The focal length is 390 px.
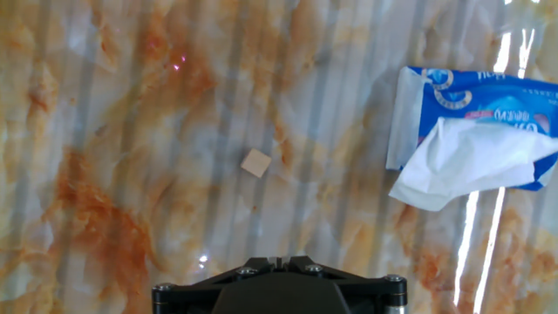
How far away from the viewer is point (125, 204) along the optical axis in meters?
0.348

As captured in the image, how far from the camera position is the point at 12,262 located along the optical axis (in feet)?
1.116

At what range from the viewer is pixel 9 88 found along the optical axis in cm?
33.0

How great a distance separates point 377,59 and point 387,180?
0.370ft

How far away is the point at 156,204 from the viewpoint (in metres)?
0.352

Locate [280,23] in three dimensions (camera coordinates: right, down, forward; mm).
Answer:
(-2, -124, 352)

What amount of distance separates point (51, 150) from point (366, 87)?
28.3 centimetres

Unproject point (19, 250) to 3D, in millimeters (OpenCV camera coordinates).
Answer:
(-227, 76, 340)

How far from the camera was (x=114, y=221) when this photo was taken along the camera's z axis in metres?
0.348

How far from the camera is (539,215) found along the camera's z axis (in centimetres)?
39.7

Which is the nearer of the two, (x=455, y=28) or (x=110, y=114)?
(x=110, y=114)

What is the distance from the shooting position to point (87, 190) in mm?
344

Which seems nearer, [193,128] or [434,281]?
[193,128]

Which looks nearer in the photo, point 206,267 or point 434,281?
point 206,267

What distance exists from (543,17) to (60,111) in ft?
1.493

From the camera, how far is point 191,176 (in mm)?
354

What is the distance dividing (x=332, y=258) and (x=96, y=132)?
24.2cm

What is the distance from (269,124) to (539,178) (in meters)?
0.248

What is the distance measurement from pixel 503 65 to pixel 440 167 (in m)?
0.134

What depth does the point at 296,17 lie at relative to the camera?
0.353m

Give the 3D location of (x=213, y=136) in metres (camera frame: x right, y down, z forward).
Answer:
(-0.062, -0.023, 0.353)
